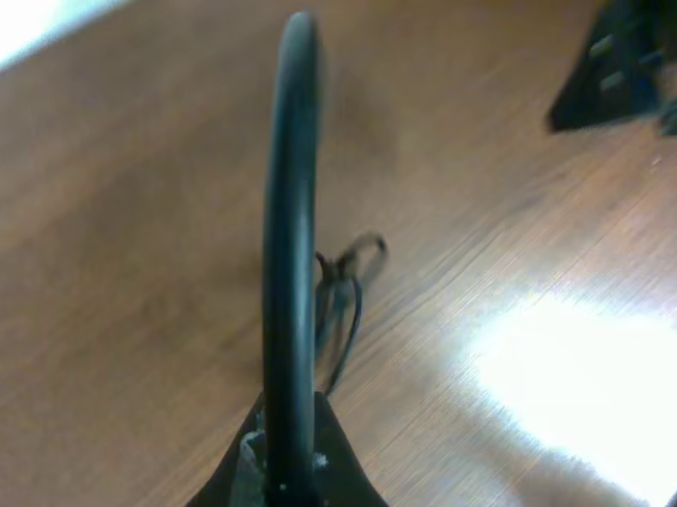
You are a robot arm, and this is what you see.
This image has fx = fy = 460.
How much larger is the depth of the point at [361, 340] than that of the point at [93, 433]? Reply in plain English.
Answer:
The point at [361, 340] sits 7.0 cm further back.
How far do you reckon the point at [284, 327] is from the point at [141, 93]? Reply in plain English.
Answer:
It comes to 41.6 cm.
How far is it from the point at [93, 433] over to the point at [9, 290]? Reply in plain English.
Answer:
13.5 cm or so.
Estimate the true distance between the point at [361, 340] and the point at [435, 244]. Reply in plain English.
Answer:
I get 12.0 cm.
